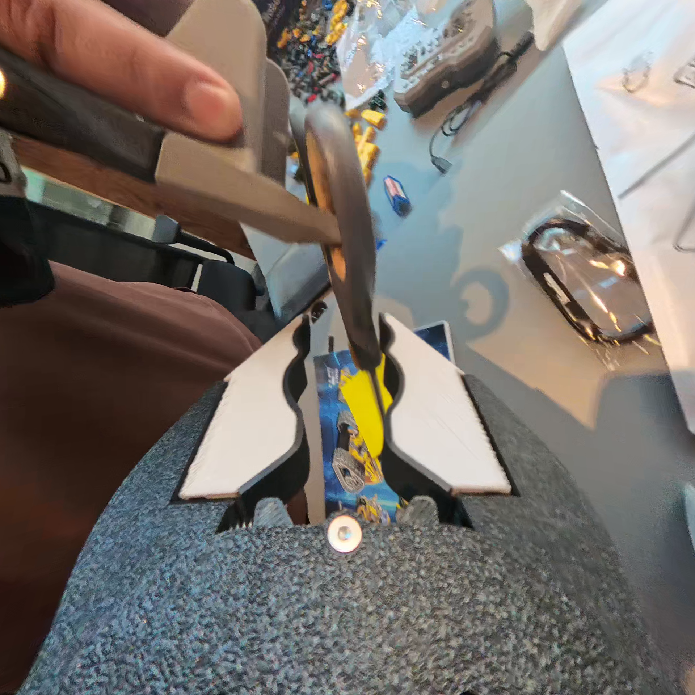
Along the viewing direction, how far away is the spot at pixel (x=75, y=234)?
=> 102.0 cm
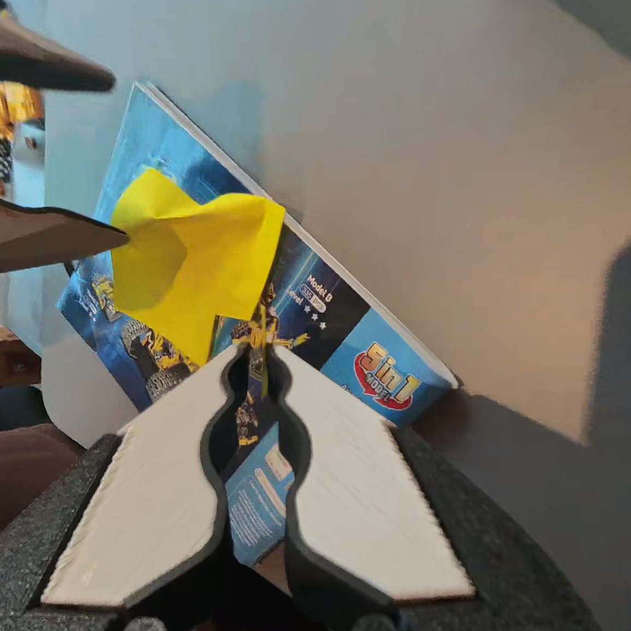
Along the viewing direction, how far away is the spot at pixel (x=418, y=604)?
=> 5.9 cm
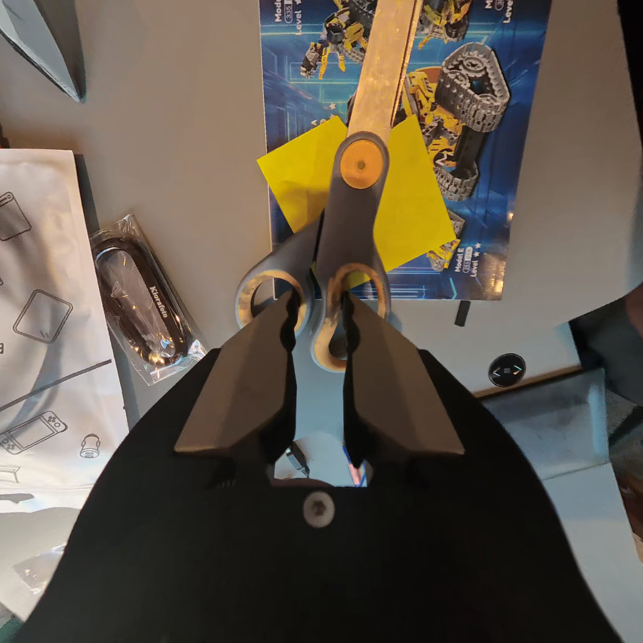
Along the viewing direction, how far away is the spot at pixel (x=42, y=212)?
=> 13.7 cm
